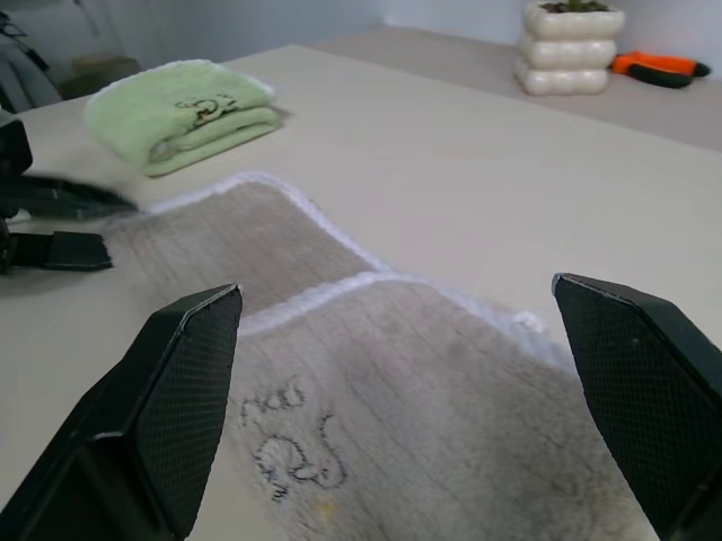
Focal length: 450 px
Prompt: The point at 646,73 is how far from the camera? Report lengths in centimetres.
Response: Measured from the camera, the point at 646,73 is 50.9 centimetres away.

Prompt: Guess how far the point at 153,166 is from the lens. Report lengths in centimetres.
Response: The point at 153,166 has a depth from the camera of 38.5 centimetres.

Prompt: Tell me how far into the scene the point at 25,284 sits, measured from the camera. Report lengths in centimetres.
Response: The depth of the point at 25,284 is 27.8 centimetres.

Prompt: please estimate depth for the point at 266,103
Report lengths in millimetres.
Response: In camera coordinates, the point at 266,103 has a depth of 452 millimetres.

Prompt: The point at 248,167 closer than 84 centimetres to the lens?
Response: yes

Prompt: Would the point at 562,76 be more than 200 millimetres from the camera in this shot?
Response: yes

